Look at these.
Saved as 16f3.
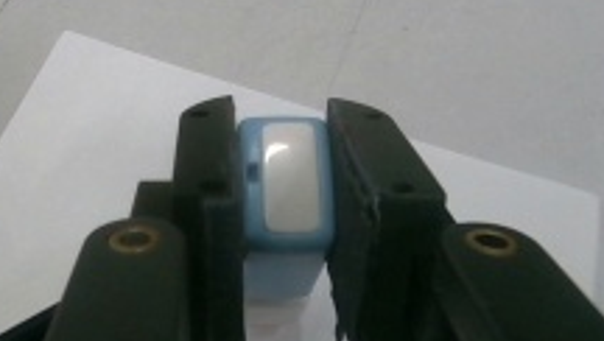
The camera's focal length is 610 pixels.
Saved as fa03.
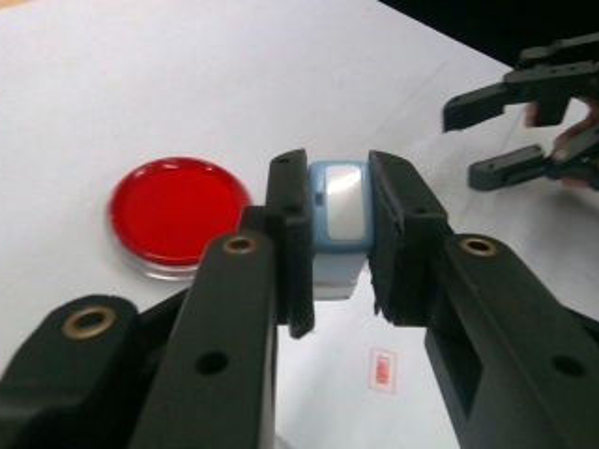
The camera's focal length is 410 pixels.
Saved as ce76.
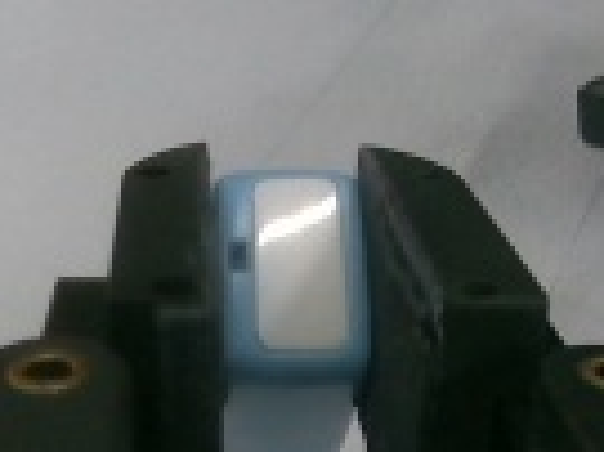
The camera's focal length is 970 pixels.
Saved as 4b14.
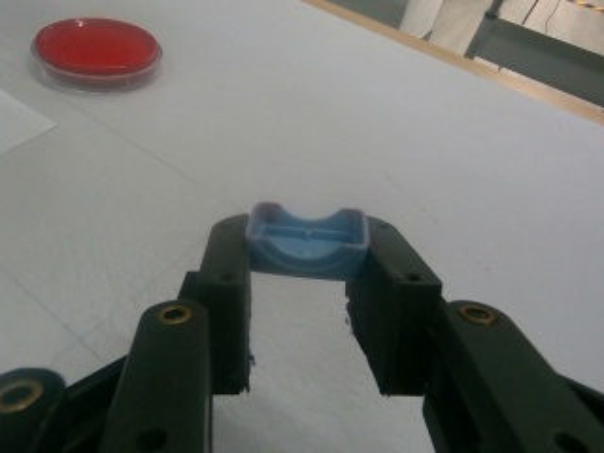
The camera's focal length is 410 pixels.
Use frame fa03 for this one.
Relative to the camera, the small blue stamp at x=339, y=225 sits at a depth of 10.3 centimetres.
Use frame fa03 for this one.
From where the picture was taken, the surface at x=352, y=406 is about 19.2 centimetres away.
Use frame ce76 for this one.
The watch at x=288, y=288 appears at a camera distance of 10.5 centimetres.
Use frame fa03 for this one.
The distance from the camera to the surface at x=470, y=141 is 34.7 centimetres.
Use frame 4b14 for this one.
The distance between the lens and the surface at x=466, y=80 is 37.5 centimetres.
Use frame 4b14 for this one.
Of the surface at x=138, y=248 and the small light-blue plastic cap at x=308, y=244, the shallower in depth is the small light-blue plastic cap at x=308, y=244.
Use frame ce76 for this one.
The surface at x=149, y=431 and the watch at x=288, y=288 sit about 2.5 centimetres from each other.
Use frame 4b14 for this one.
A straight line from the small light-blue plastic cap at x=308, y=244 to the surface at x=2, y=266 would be 12.9 centimetres long.
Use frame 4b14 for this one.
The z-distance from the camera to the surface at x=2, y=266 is 14.7 centimetres.
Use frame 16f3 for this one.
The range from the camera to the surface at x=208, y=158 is 9.6 centimetres.
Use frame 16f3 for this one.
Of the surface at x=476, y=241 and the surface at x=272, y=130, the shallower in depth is the surface at x=476, y=241.
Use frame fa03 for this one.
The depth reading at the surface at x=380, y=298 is 9.6 centimetres.
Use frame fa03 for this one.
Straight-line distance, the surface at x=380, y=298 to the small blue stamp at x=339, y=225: 2.1 centimetres.
